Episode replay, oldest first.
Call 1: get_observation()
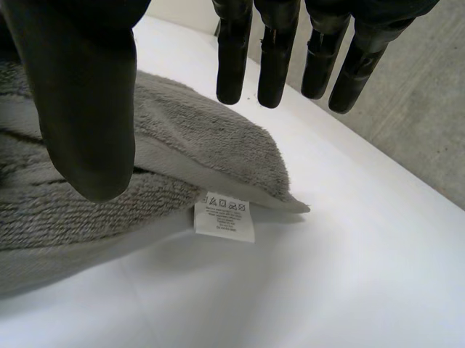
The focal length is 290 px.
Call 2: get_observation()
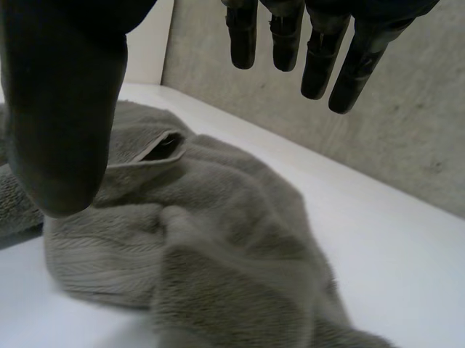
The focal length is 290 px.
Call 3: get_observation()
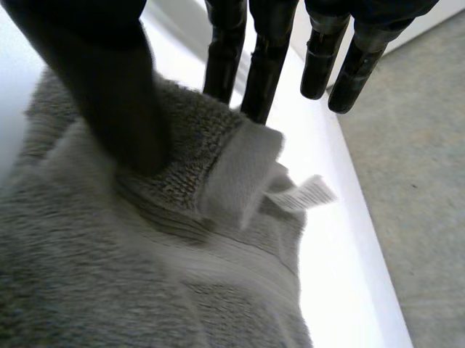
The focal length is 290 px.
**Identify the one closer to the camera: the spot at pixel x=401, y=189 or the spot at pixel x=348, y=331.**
The spot at pixel x=348, y=331

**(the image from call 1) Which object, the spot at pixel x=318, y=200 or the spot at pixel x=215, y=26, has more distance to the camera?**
The spot at pixel x=215, y=26

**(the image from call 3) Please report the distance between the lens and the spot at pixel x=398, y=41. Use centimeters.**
Roughly 70.9 cm

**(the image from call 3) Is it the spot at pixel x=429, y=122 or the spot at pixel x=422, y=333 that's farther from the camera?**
The spot at pixel x=429, y=122

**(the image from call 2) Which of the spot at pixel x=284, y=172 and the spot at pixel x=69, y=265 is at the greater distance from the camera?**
The spot at pixel x=284, y=172

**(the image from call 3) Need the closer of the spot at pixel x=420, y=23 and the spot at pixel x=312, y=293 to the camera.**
The spot at pixel x=312, y=293

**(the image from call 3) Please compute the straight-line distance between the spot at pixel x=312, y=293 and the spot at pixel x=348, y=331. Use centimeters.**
Roughly 8.0 cm

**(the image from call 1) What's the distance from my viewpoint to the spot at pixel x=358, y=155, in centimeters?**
Roughly 49.2 cm

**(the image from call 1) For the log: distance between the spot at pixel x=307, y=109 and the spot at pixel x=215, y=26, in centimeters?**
Roughly 45.1 cm

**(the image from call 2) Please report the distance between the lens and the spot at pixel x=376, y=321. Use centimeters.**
Roughly 26.7 cm

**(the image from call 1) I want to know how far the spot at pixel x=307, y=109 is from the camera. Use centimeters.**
Roughly 59.4 cm

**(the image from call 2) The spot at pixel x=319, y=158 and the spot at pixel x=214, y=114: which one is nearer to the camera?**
The spot at pixel x=319, y=158

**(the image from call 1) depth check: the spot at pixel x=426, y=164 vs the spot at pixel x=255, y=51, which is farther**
The spot at pixel x=255, y=51

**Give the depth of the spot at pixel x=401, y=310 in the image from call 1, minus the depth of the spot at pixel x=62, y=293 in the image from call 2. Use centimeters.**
3.3 cm

